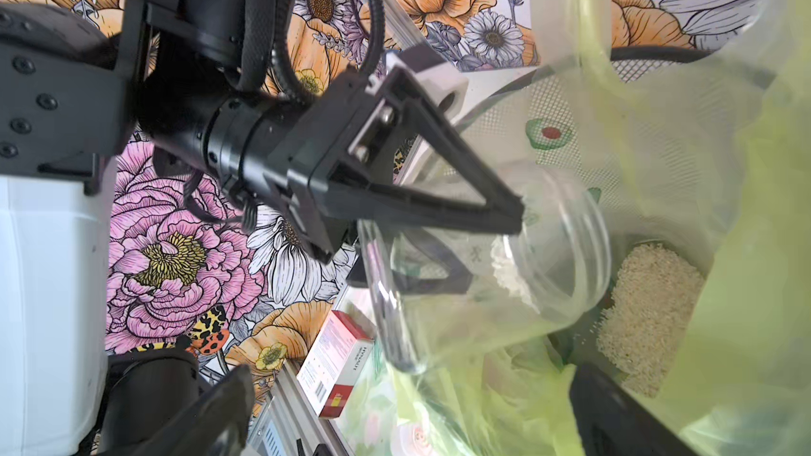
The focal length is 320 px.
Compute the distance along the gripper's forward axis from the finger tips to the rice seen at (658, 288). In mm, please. Estimated 197mm.
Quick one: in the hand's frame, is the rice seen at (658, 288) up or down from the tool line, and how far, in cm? Move 14.4cm down.
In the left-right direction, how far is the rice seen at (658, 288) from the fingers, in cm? Roughly 25.4cm right for the rice seen at (658, 288).
